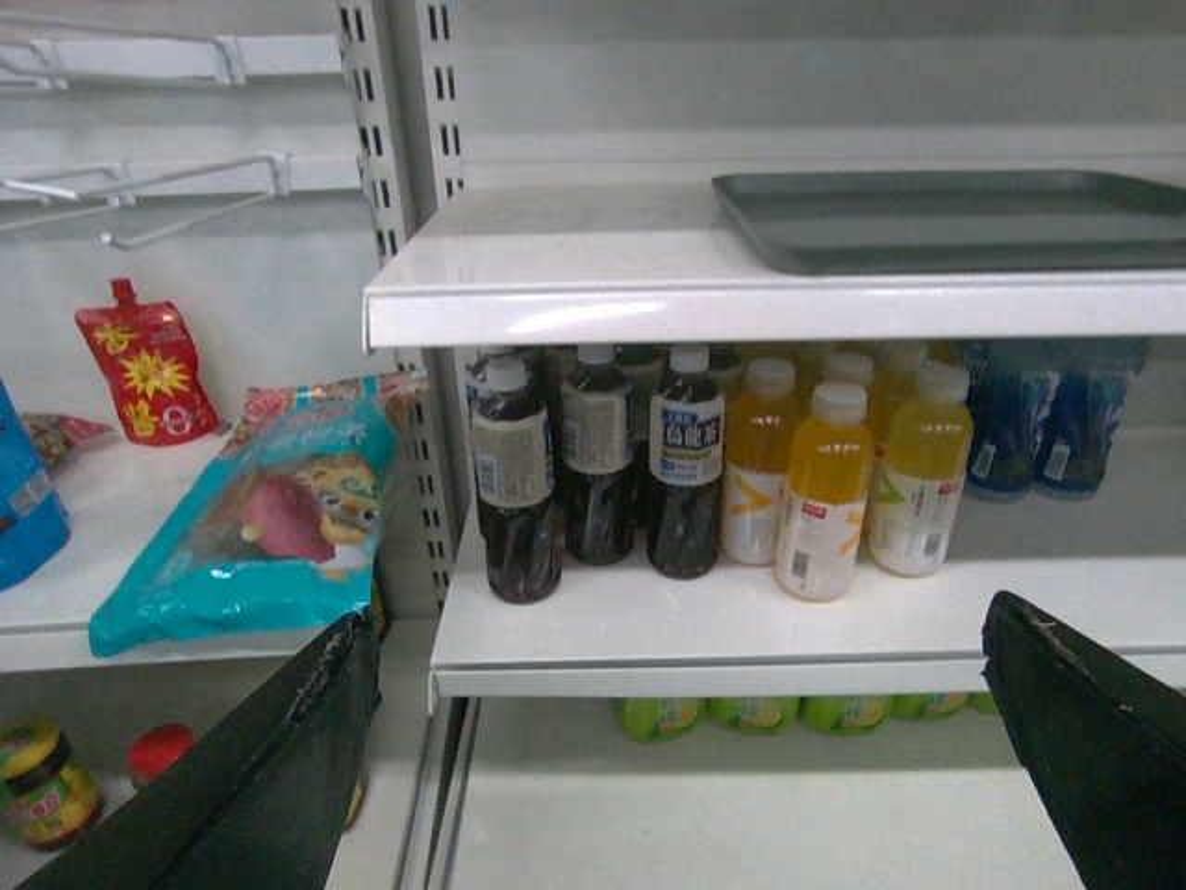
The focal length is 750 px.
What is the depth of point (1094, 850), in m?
0.082
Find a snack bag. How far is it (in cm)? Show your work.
Location: (141, 343)
Edges: (112, 280), (183, 441)
Apparent span = √((183 - 112)² + (441 - 280)²) = 176 px
Physical span ≈ 17.1 cm
Depth = focal length × physical span / apparent span = 750 × 17.1 / 176 = 72.9 cm
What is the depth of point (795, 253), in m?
0.435
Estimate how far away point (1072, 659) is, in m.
0.084
